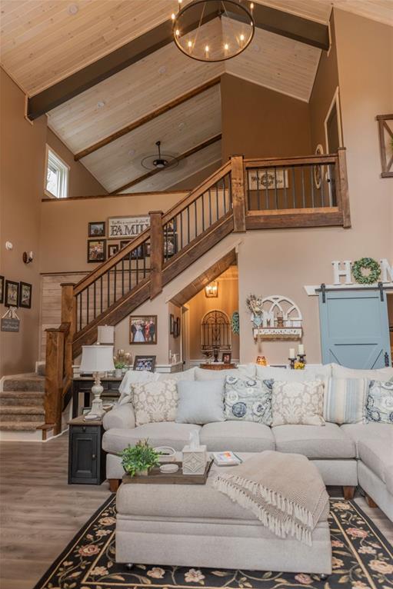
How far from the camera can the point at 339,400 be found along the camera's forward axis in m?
3.73

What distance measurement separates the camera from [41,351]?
7.77m

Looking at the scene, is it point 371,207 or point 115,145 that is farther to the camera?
point 115,145

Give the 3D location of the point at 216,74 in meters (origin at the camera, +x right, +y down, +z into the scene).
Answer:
(0.46, -5.05, 9.13)

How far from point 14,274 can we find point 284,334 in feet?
15.6

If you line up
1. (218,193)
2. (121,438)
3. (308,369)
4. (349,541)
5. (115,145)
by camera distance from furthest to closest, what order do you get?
(115,145), (218,193), (308,369), (121,438), (349,541)

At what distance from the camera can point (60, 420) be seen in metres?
5.63

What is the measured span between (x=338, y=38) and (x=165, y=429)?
6351mm

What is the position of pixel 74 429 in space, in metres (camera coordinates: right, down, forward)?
(-1.15, 1.26, 3.72)

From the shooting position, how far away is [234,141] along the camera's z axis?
9111mm

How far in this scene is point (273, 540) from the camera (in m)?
2.19

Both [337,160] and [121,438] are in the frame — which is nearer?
[121,438]

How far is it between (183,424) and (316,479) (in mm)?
1560

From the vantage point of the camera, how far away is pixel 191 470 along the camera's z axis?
2.43m

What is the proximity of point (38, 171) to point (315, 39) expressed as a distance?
5.56 metres

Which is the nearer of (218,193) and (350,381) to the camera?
(350,381)

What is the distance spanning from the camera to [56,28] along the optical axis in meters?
6.29

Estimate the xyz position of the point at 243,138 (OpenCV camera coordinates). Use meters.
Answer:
(1.07, -3.58, 9.10)

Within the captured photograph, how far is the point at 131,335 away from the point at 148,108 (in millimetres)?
5678

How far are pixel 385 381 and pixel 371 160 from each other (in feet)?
12.3

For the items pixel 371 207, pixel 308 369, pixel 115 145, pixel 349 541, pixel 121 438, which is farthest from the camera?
pixel 115 145

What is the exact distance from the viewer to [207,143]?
10829 mm

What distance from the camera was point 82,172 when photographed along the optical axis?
9.62 metres
